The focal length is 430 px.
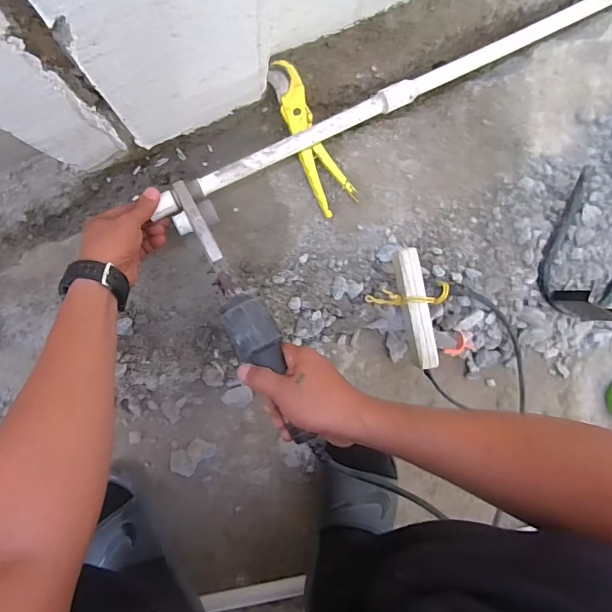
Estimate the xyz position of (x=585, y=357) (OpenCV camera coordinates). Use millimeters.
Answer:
(361, 63, 640)

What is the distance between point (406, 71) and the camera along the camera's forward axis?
0.59 m

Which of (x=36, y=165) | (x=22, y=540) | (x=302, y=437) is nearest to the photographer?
(x=22, y=540)

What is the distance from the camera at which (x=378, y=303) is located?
0.58 m

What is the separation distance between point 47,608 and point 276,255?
1.387 ft

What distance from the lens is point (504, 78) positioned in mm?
603

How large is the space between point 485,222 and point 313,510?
0.44 meters

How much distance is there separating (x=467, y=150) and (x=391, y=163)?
0.11m

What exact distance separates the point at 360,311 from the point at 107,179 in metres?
0.39

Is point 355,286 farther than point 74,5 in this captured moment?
Yes

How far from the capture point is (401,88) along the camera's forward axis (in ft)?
1.76

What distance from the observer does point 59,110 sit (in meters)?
0.34

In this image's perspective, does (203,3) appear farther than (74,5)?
Yes

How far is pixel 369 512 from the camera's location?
22.34 inches

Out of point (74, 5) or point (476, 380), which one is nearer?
point (74, 5)

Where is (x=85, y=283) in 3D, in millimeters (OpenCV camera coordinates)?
(-216, -22, 394)

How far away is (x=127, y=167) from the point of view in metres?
0.56

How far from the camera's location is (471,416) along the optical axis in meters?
0.35

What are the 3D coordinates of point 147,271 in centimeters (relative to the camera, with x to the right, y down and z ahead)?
(-21.4, -4.8, 55.4)

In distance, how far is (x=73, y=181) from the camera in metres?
0.52

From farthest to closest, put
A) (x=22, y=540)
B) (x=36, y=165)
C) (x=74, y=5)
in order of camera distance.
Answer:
(x=36, y=165), (x=22, y=540), (x=74, y=5)

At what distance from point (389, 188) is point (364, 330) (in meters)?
0.19

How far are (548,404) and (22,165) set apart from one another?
0.76 metres
